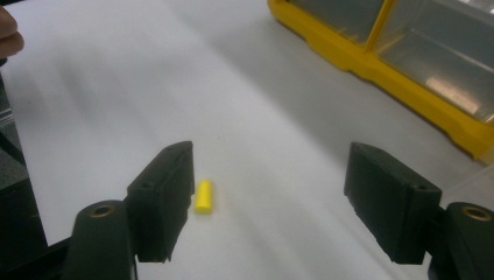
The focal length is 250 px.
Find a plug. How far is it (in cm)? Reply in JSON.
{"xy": [204, 195], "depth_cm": 18.4}
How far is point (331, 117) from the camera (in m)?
0.231
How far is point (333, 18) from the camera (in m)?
0.257
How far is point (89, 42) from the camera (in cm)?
29.3
